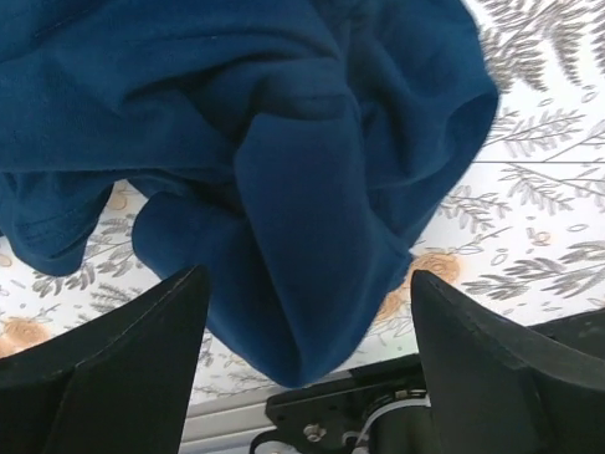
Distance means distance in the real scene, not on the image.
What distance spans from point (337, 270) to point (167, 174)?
6.7 centimetres

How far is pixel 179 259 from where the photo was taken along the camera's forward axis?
0.536 ft

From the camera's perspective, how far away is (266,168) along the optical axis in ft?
0.466

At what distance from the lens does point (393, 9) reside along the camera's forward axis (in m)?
0.156

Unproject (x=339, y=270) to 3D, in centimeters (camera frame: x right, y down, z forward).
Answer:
(1.2, 1.4, 15.8)

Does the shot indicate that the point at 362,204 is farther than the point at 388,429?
No

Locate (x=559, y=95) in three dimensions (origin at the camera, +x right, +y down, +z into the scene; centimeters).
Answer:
(10.5, -5.4, 19.4)

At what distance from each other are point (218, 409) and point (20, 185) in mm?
244

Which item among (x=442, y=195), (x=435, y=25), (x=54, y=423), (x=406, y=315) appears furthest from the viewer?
(x=406, y=315)

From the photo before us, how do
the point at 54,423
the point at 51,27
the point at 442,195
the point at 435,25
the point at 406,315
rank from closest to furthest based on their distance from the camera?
the point at 54,423 < the point at 51,27 < the point at 435,25 < the point at 442,195 < the point at 406,315

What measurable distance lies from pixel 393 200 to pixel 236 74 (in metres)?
0.078

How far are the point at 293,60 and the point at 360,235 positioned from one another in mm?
59

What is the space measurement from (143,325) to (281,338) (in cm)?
7.6

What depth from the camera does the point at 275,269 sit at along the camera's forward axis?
0.152 meters

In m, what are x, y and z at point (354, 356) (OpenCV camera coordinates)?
(0.033, 0.081, 0.306)

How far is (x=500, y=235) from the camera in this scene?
0.786ft

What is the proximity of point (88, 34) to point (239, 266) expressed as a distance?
81 mm

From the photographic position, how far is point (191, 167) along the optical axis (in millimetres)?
156

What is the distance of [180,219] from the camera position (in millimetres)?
166

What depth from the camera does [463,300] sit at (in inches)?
4.42

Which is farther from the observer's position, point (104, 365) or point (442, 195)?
point (442, 195)

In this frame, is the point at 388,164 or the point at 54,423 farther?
the point at 388,164

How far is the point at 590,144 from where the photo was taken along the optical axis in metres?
0.206
